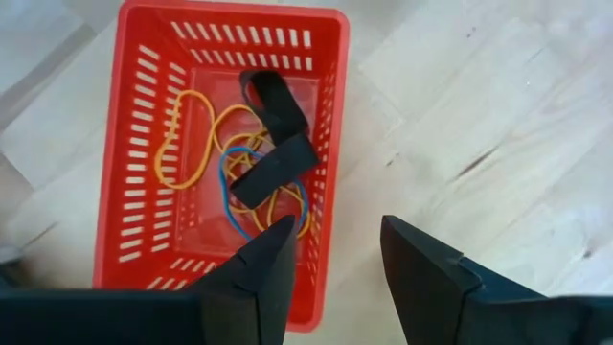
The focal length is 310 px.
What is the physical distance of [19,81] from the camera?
0.707ft

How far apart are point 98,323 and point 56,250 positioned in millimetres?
235

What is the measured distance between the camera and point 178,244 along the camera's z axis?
0.20 metres

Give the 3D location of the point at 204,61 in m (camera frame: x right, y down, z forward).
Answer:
(-0.067, -0.073, 0.197)

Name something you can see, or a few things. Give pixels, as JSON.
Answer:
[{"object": "black strap", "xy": [273, 149]}]

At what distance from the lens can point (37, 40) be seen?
0.705ft

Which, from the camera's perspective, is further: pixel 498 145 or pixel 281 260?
pixel 498 145

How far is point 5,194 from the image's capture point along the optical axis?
216 mm

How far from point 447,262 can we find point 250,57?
162 millimetres

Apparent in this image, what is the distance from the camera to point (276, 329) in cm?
7.5

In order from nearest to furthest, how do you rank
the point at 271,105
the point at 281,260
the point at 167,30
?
the point at 281,260
the point at 167,30
the point at 271,105

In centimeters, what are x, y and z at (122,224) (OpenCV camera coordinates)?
(-9.8, 2.6, 16.2)

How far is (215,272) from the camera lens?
6.5 centimetres

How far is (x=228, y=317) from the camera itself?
0.141ft

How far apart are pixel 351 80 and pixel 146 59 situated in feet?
0.40

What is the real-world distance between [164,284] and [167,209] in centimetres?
4.7

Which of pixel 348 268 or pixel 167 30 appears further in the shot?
pixel 348 268

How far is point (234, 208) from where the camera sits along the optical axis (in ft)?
0.66
